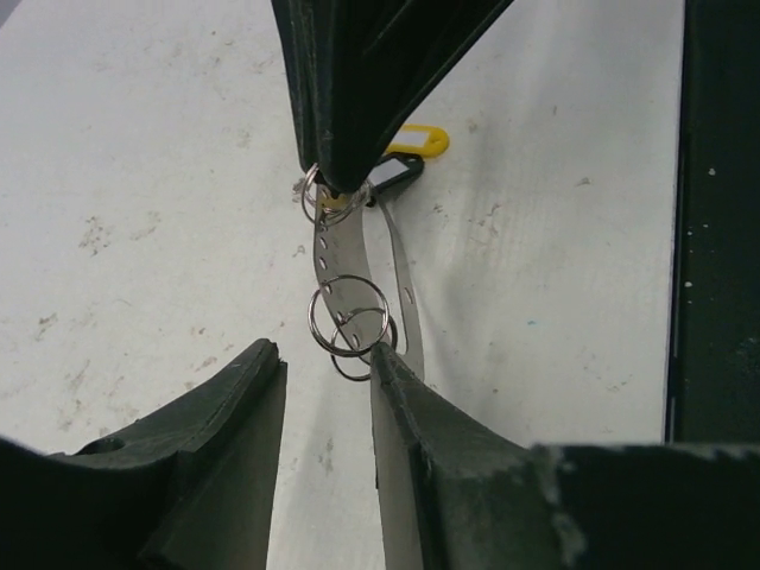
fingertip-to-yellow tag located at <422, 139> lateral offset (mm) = 50 to the right
